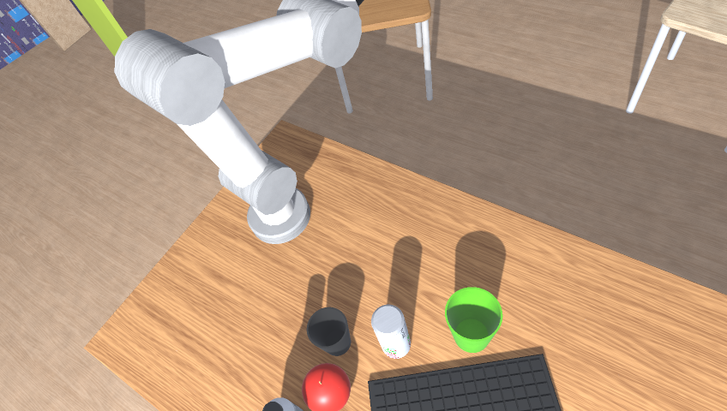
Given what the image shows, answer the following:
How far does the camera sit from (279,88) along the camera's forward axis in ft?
7.99

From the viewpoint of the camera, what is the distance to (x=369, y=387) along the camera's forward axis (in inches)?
32.21

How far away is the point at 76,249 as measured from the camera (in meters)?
2.08

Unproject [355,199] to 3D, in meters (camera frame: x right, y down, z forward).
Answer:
(-0.018, -0.012, 1.050)

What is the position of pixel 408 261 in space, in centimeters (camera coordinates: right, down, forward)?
(9.0, 11.2, 94.9)

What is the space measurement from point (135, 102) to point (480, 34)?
1.85 meters

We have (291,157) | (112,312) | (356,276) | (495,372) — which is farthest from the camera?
(112,312)

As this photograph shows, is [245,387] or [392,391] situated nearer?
[392,391]

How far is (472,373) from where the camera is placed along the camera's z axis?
0.80 meters

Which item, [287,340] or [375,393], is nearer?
[375,393]

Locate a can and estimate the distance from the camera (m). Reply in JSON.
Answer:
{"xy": [391, 330], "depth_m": 0.742}

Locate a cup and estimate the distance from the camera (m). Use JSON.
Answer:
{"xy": [473, 318], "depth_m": 0.858}

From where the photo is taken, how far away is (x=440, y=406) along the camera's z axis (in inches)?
30.71

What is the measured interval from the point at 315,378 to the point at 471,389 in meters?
0.26

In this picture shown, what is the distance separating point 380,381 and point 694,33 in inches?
62.37

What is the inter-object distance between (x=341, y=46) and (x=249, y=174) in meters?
0.28

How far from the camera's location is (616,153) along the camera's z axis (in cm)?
189.9

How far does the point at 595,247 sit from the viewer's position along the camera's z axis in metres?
0.90

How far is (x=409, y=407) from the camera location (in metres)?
0.79
